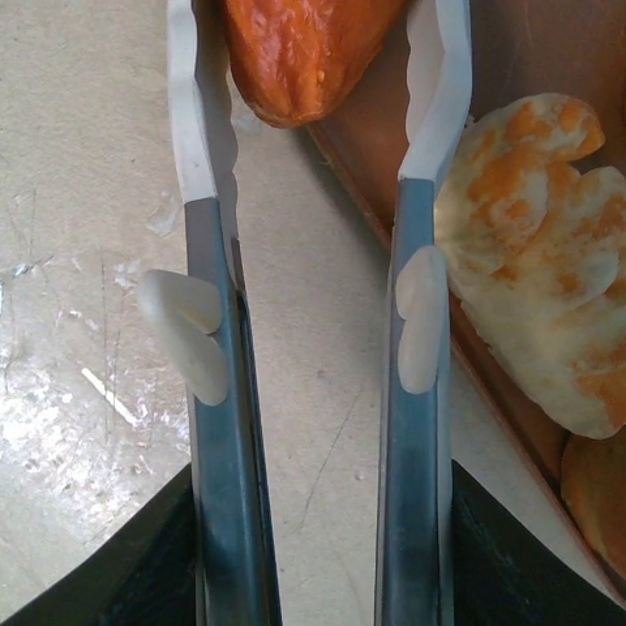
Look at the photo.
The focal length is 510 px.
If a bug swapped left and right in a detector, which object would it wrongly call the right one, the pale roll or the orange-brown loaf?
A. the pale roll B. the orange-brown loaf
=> B. the orange-brown loaf
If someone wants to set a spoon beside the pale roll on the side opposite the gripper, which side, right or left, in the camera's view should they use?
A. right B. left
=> A. right
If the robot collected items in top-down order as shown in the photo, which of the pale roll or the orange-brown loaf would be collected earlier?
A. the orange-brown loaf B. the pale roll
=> A. the orange-brown loaf
